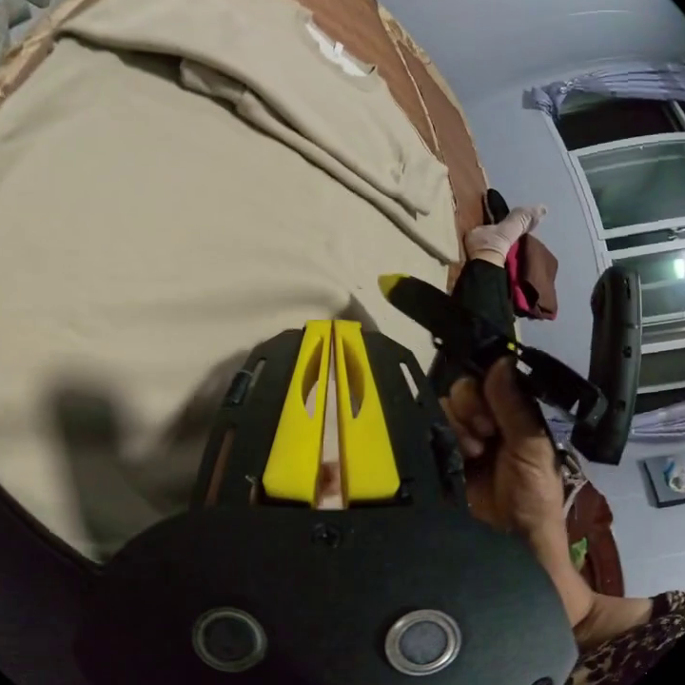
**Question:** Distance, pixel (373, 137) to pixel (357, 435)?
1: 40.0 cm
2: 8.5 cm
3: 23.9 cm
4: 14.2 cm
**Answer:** 1

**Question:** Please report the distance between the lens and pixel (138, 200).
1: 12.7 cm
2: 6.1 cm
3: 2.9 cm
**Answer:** 1

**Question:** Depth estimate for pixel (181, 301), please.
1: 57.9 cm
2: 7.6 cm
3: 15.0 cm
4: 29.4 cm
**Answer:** 3

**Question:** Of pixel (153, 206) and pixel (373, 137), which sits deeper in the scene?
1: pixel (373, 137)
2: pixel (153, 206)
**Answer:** 1

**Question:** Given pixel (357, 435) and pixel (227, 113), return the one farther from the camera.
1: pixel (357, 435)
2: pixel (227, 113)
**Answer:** 2

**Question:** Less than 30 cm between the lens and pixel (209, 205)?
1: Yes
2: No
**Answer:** 1

